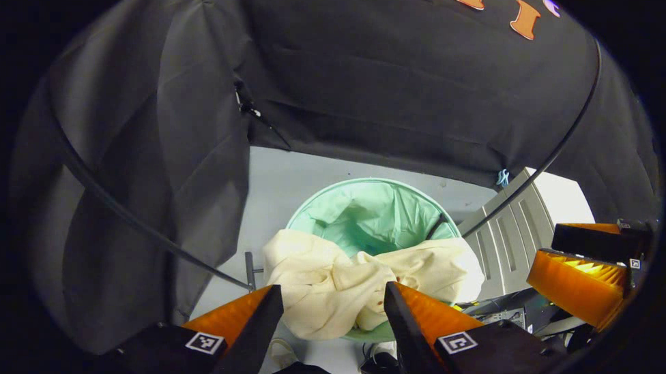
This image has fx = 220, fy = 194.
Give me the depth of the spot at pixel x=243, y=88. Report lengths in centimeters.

Somewhere near 76.1 cm.

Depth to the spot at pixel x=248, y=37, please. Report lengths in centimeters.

Maybe 57.9 cm.

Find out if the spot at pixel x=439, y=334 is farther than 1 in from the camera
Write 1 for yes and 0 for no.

1

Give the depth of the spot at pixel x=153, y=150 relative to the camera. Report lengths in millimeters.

That's 433 mm.

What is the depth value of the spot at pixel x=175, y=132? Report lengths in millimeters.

Roughly 499 mm.

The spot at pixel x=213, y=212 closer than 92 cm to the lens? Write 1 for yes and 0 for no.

1

